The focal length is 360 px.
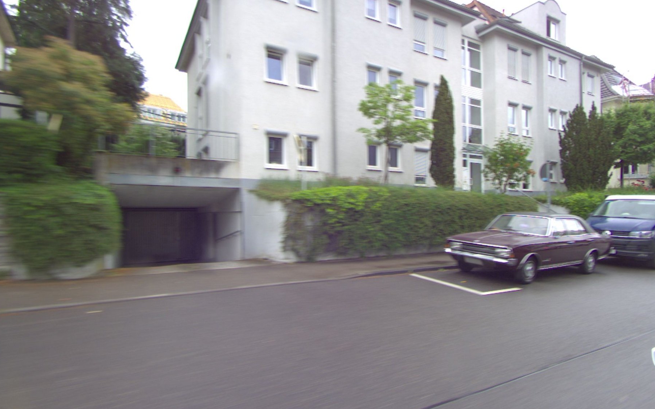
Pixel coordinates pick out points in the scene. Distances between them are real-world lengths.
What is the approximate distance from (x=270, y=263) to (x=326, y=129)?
5991mm

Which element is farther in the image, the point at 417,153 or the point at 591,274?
the point at 417,153

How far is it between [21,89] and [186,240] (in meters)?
12.1

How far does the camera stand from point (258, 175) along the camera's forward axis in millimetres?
11901

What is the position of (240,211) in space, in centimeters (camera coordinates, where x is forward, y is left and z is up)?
(1152, 282, -22)

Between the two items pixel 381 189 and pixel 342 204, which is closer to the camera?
pixel 342 204

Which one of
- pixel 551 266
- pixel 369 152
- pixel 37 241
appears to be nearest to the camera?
pixel 37 241

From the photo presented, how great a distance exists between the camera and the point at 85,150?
27.1 feet

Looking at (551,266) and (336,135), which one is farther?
(336,135)

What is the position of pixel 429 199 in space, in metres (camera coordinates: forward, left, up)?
(10.70, -3.05, 0.14)

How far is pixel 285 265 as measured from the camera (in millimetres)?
8742

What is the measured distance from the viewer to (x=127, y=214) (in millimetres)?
16706

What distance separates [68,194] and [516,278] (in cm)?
881

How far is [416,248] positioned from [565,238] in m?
3.92

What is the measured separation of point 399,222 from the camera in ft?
33.4

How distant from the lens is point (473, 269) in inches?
318

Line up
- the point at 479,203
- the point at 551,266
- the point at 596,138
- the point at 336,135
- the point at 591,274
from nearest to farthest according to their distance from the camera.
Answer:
the point at 591,274, the point at 551,266, the point at 479,203, the point at 336,135, the point at 596,138

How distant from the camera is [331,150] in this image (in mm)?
12904

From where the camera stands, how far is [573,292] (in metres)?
6.54

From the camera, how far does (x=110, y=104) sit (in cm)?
819

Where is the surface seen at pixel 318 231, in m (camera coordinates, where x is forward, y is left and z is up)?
(9.08, 0.22, -0.67)

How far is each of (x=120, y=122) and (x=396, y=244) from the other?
7.77 meters

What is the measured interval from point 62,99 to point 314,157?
7.72 meters
